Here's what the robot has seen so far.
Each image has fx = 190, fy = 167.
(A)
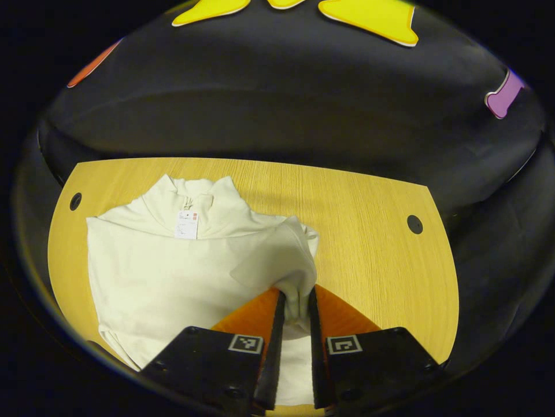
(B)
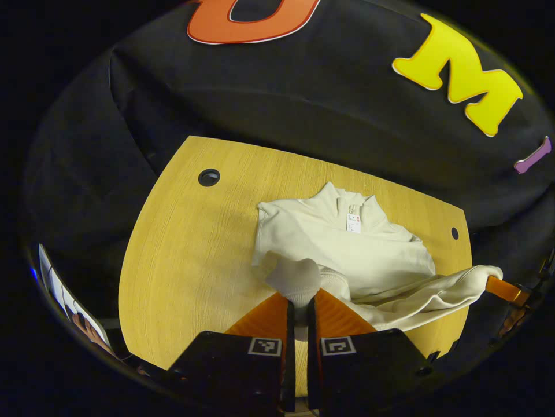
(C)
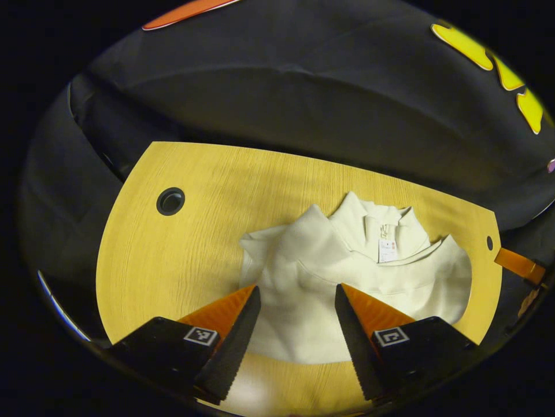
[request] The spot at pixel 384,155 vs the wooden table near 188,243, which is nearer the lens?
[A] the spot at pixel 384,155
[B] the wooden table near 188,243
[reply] B
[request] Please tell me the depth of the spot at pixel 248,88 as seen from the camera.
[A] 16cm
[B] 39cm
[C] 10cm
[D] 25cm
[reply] D
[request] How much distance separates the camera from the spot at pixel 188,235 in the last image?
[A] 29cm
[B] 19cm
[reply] A
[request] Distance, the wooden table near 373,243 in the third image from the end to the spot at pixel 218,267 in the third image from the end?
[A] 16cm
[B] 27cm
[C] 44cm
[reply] B
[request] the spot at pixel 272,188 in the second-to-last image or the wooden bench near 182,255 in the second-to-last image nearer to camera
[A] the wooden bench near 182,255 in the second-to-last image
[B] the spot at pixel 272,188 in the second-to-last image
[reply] A
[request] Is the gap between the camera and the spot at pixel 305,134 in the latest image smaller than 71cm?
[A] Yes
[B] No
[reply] A
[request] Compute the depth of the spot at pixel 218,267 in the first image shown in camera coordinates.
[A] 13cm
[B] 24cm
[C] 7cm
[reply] B
